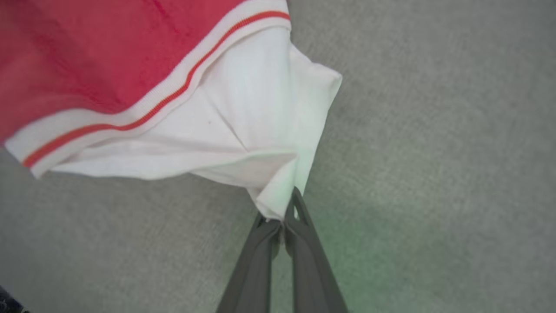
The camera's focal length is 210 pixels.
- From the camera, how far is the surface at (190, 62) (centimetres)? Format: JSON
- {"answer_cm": 11.6}
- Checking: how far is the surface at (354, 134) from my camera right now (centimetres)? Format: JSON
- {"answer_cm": 12.2}
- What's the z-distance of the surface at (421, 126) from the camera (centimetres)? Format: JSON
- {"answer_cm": 12.2}
